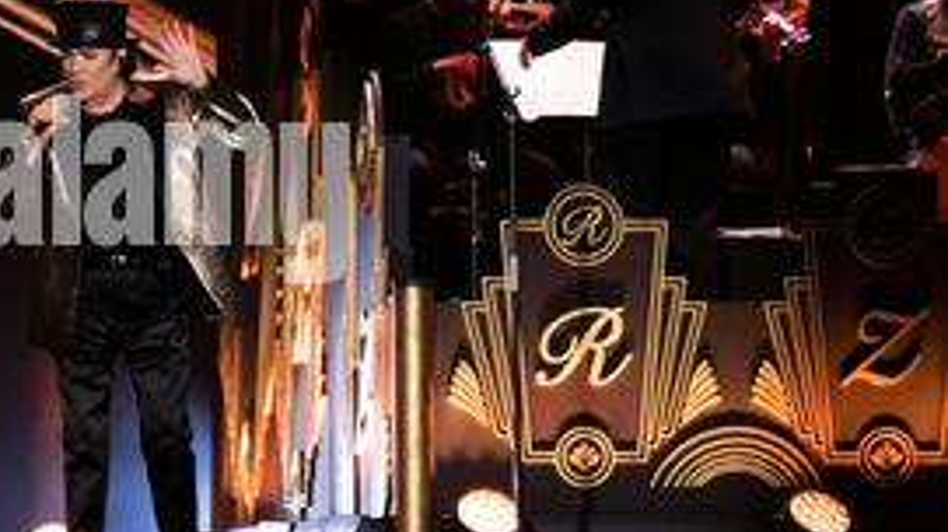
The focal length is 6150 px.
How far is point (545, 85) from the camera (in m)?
18.808
